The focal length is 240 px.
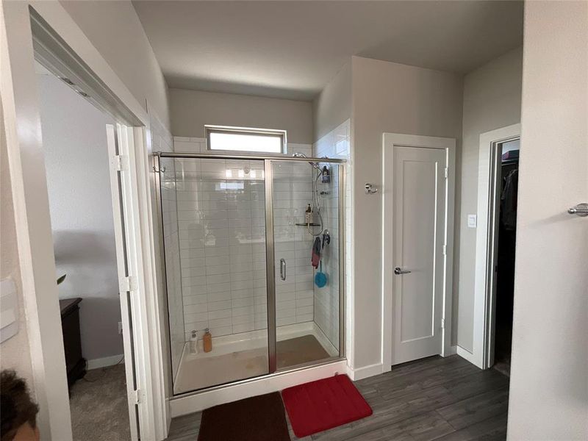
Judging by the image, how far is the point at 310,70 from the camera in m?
2.25

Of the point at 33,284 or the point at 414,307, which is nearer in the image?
the point at 33,284

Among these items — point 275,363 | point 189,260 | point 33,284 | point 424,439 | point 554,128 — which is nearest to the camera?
point 33,284

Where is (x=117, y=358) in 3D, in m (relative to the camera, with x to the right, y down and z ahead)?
(-1.74, 1.36, 2.40)

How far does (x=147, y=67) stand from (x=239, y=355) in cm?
273

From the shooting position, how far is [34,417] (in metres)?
0.49

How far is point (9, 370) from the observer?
51 cm

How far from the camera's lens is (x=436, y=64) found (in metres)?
2.16

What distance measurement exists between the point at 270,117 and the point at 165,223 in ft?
5.62

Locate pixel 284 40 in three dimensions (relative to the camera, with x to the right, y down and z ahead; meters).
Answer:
(-0.07, -1.33, 1.79)

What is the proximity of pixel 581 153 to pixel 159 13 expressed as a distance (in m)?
2.33

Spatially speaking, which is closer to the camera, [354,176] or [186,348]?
[354,176]

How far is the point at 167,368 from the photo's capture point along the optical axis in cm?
185

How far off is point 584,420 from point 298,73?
2855 mm

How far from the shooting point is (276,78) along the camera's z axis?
2385mm

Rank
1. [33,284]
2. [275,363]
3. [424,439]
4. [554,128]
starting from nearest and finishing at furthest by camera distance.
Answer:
[33,284] < [554,128] < [424,439] < [275,363]

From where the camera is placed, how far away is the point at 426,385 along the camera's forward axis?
6.91 ft

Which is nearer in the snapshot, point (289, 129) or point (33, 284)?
point (33, 284)

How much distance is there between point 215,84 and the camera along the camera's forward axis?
2.49 meters

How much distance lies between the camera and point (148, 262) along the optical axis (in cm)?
153

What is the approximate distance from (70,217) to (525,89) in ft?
11.3

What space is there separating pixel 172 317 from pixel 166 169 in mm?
1310

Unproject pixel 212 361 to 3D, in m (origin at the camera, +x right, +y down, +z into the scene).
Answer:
(-0.85, 1.47, 2.54)
